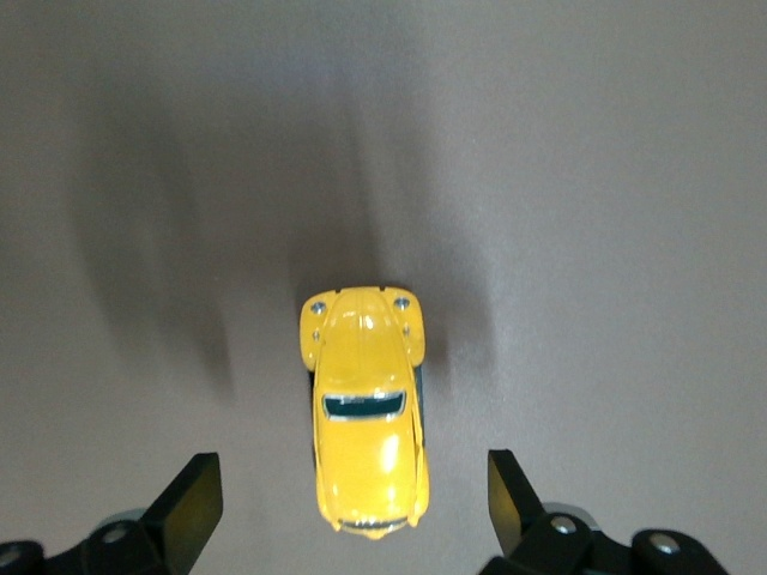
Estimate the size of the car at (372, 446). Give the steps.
True size ≈ 8.7 cm
Edges: (357, 288), (382, 536)
Size in the image = sqrt((382 - 357)^2 + (536 - 288)^2) = 249 px
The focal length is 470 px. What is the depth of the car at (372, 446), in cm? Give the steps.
Distance = focal length * true size / size in the image = 470 * 8.7 / 249 = 16.4 cm
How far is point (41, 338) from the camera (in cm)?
19.2
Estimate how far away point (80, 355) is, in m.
0.194
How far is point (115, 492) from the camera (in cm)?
20.6
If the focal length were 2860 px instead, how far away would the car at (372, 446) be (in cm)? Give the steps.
Distance = focal length * true size / size in the image = 2860 * 8.7 / 249 = 99.9 cm
